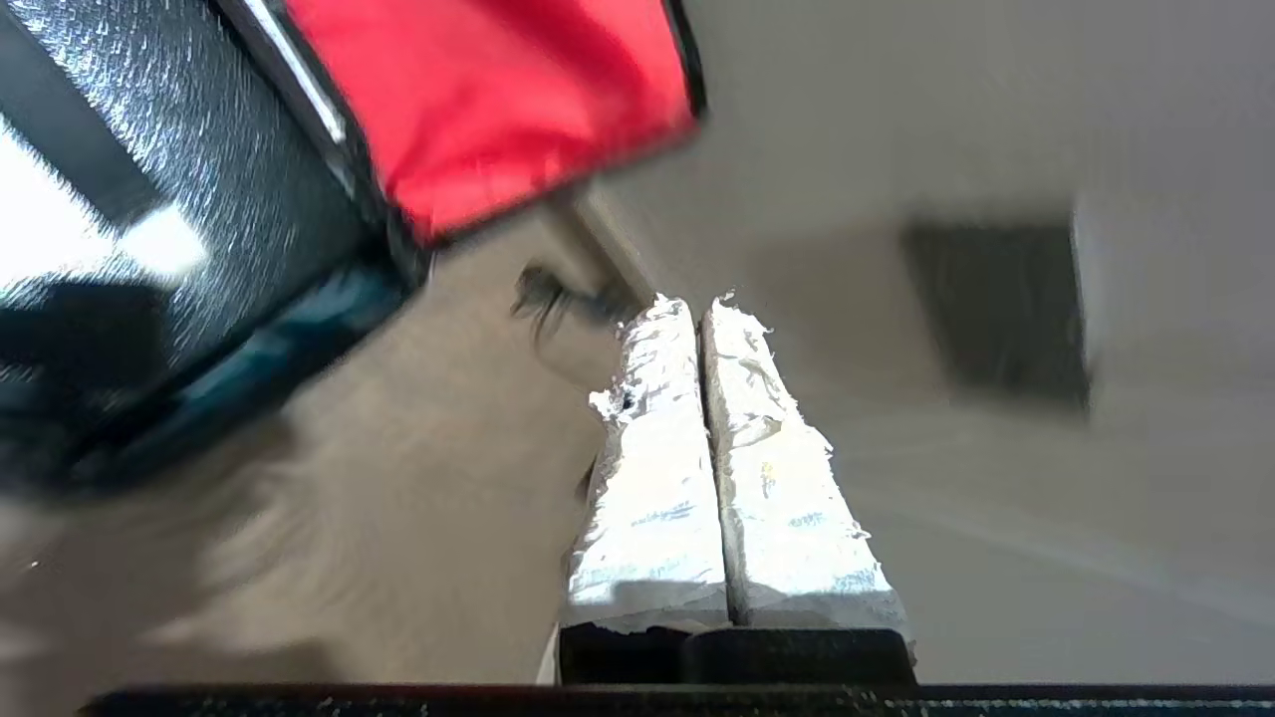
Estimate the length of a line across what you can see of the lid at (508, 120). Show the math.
True size ≈ 19.0 cm
Endpoints: (357, 120), (694, 120)
Size in pixels = 694 − 357 = 337 px
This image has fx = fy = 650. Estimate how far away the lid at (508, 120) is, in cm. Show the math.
Distance from the camera = focal length × true size / size in pixels = 650 × 19.0 / 337 = 36.6 cm
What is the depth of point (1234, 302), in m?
0.341
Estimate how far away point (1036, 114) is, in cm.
31.3
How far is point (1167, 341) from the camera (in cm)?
38.2
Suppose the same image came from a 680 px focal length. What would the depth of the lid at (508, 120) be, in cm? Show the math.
Distance from the camera = focal length × true size / size in pixels = 680 × 19.0 / 337 = 38.3 cm
